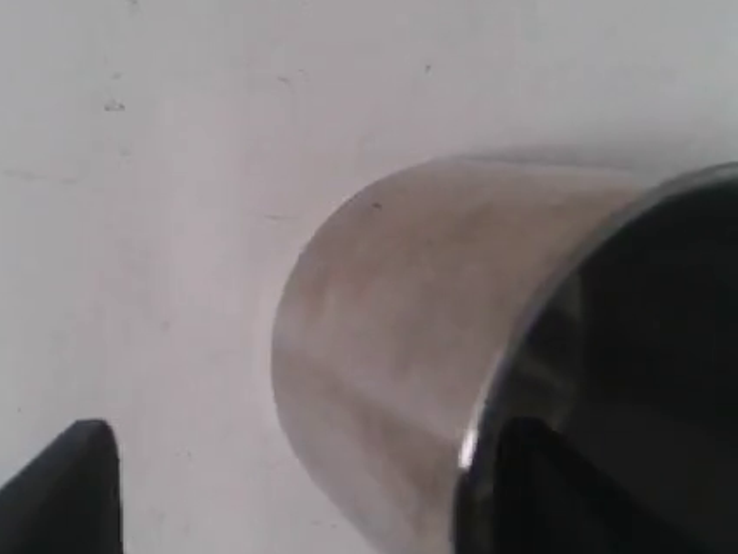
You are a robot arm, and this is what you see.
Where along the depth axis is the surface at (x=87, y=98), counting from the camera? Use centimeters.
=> Approx. 15.4cm
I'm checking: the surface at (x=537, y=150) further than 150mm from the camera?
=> Yes
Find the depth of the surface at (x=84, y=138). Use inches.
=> Approx. 6.1in
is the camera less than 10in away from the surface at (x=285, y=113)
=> Yes
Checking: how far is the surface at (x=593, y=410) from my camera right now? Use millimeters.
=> Approx. 187mm
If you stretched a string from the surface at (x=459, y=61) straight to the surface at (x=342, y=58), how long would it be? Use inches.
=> Approx. 1.1in
